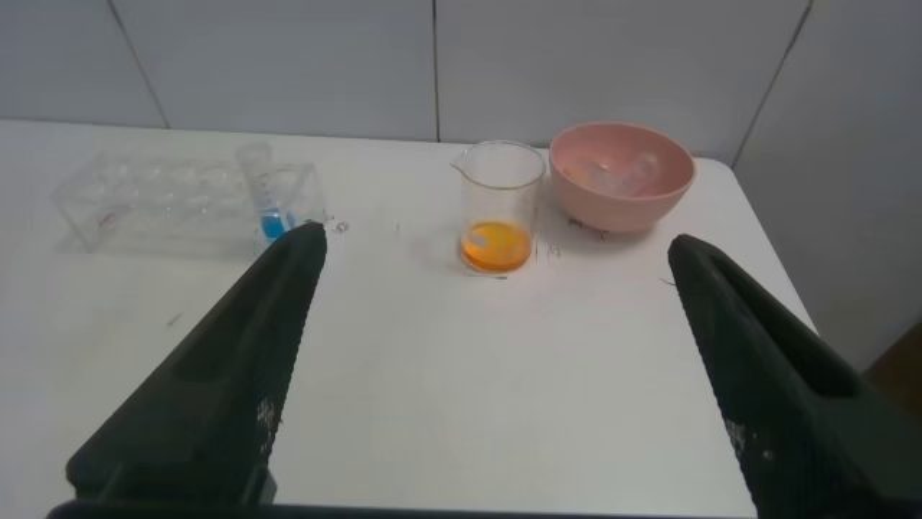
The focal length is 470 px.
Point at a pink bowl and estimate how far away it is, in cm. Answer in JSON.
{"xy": [607, 143], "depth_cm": 54.8}
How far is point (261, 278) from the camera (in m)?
0.10
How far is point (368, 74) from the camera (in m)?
0.59
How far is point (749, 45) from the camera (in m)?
0.52
